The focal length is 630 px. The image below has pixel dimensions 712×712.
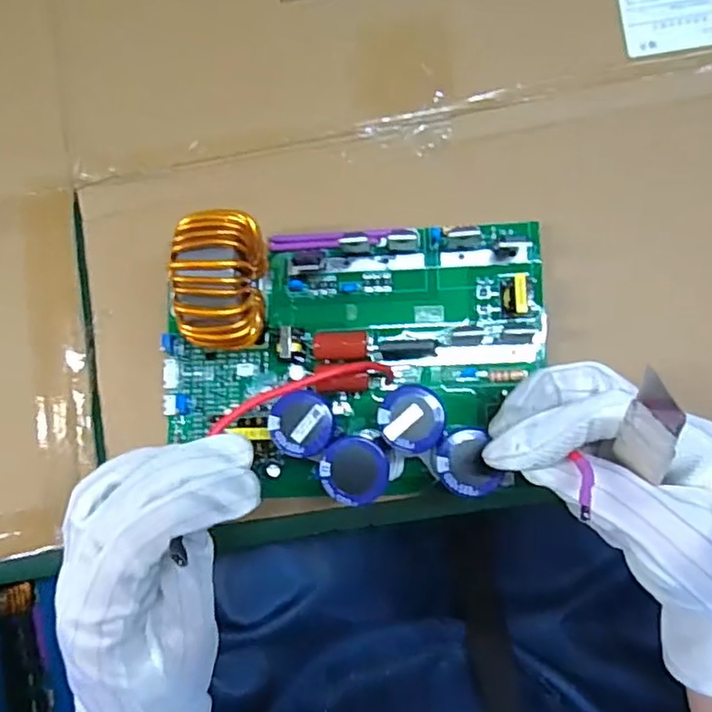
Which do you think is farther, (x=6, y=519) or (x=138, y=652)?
(x=6, y=519)

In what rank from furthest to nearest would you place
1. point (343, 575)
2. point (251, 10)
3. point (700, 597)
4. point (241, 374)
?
1. point (343, 575)
2. point (251, 10)
3. point (241, 374)
4. point (700, 597)

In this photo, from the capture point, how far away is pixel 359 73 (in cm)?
35.5

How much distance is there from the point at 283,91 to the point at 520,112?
133 millimetres

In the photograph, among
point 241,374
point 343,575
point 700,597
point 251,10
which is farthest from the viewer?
point 343,575

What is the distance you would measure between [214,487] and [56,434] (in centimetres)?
14.0

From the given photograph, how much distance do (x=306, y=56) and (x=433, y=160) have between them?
0.095 m

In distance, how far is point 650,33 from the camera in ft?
1.116

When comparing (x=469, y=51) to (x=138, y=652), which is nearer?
(x=138, y=652)

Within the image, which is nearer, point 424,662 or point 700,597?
point 700,597

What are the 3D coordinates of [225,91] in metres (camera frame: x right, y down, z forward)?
(-0.075, -0.151, 0.360)

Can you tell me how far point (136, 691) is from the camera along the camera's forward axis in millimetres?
243

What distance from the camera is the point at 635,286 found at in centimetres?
34.2

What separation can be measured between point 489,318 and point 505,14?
0.172 m

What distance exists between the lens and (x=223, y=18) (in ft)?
1.196

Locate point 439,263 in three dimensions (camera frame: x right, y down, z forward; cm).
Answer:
(4.4, -4.9, 33.0)

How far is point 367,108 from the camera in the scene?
0.352 metres

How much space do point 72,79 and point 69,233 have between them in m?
0.092

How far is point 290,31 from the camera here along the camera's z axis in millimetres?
360

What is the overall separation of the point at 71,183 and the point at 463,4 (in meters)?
0.244

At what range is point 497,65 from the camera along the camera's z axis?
0.347 metres

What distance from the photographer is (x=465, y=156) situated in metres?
0.348

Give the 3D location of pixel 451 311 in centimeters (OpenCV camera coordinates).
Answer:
(4.9, -2.3, 32.6)
